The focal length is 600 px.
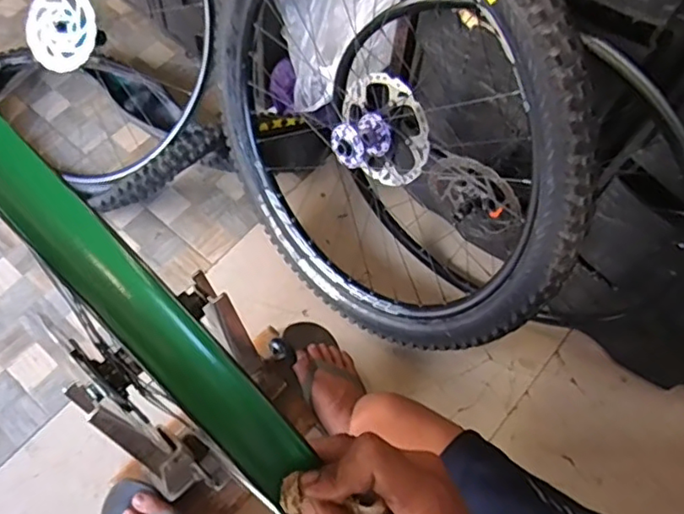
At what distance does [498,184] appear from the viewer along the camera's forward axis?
850 mm

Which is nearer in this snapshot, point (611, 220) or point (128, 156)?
point (611, 220)

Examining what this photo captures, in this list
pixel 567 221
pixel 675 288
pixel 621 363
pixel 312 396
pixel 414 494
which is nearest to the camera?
pixel 414 494

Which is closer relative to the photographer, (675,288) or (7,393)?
(675,288)

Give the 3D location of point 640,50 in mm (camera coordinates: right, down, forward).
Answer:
(324, -225, 667)

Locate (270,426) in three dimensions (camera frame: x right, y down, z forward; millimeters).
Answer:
(-38, 88, 310)

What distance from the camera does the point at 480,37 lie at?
768 mm

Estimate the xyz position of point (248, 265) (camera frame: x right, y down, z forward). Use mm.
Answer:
(-187, 18, 1177)

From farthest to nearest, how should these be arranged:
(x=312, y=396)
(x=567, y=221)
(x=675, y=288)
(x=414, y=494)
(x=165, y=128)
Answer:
(x=165, y=128)
(x=312, y=396)
(x=675, y=288)
(x=567, y=221)
(x=414, y=494)

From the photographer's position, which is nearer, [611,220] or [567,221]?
[567,221]

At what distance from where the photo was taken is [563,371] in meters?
1.11

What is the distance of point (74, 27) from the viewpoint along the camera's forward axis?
1106 mm

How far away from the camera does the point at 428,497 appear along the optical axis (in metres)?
0.31

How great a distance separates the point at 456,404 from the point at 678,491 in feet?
1.27

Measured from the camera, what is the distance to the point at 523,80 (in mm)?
666

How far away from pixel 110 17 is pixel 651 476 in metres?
1.52

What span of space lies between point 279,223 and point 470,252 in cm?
37.0

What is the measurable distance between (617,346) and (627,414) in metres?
0.12

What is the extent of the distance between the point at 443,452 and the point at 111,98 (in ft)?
3.69

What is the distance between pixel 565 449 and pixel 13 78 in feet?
4.49

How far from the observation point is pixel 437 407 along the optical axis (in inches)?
42.53

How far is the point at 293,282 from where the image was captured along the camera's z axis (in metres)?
1.15

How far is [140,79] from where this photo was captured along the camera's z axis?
124.5 centimetres
